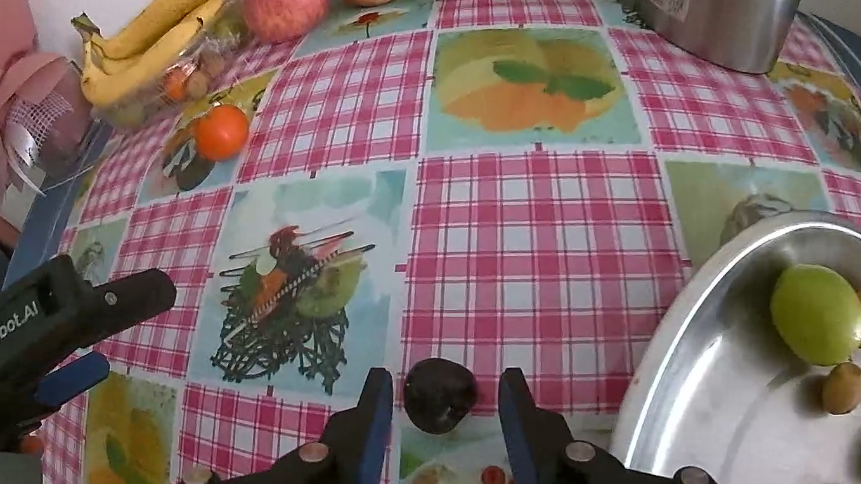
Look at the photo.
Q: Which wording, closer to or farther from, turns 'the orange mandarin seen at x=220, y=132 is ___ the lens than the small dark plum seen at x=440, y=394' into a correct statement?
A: Farther from.
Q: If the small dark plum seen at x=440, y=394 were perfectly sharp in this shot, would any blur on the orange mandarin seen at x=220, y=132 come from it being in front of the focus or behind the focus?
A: Behind the focus.
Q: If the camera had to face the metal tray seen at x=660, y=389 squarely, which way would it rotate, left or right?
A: Right.
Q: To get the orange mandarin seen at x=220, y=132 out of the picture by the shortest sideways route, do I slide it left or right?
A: Left.
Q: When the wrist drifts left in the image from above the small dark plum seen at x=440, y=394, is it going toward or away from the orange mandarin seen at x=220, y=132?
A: Toward.
